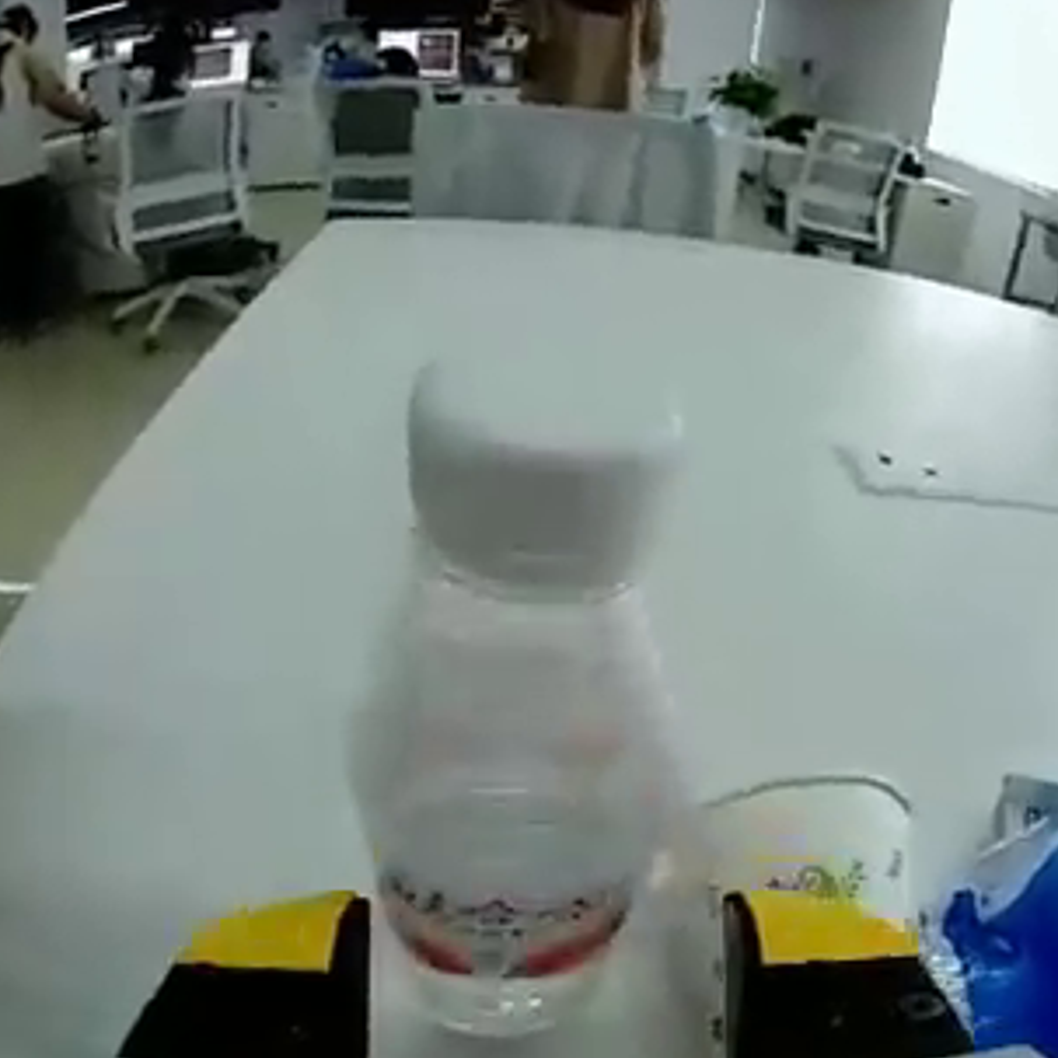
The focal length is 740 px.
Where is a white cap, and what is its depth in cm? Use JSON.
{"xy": [539, 452], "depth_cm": 7.4}
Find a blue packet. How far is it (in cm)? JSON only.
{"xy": [1052, 916], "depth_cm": 16.6}
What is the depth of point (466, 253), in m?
0.74
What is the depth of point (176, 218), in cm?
218.8
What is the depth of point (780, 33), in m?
4.52
